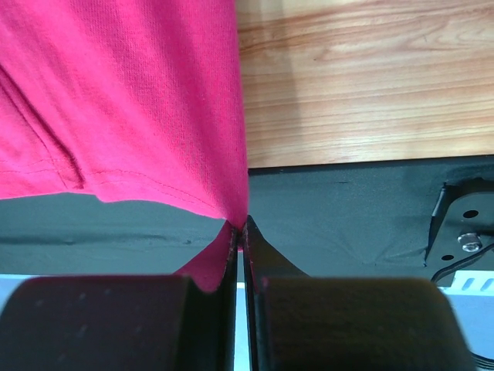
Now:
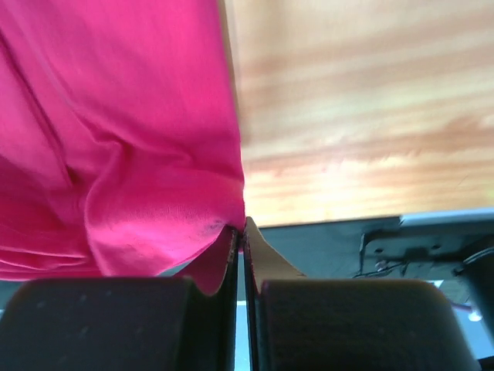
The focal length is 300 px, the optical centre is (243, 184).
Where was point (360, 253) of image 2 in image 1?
[433, 218]
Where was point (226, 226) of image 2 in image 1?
on the gripper
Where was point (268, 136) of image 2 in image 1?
out of view
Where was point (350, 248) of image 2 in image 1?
[417, 212]
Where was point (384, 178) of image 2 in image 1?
out of view
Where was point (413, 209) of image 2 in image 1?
out of view
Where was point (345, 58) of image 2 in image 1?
out of view
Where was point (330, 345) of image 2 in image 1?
on the gripper
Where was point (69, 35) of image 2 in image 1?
out of view
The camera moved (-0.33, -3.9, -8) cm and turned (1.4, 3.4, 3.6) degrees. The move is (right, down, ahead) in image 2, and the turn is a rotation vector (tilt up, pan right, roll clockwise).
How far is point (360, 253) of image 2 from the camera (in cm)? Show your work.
Same point in image 1: (433, 218)
Lens distortion: small
With the camera's turn undone = (433, 218) rotated by (-1.4, -3.4, -3.6) degrees = (411, 213)
Disparity in x = 411 - 360 = 51 px
Pixels from centre = 411 - 243 = 168 px
Depth = (focal length × move right - pixels from centre × move ahead) / disparity = (300 × (-0.33) - 168 × (-8)) / 51 = (-99 - (-1344)) / 51 = 1245 / 51 = 24.4 cm
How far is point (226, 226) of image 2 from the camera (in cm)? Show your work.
Same point in image 1: it moves with the camera, so can't triangulate
Estimated depth ≈ 13.2 cm
